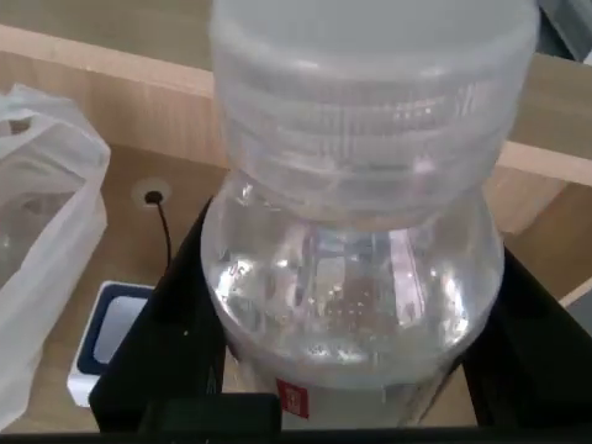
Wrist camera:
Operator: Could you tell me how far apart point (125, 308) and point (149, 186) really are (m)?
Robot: approx 0.198 m
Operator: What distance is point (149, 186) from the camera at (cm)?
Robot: It's about 54.5 cm away.
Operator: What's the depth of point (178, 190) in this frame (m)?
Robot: Looks like 0.541 m.
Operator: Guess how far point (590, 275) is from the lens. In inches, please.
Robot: 17.3 in.
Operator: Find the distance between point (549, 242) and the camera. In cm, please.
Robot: About 50.3 cm.
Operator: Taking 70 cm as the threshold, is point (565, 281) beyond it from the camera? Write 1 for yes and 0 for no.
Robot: 0
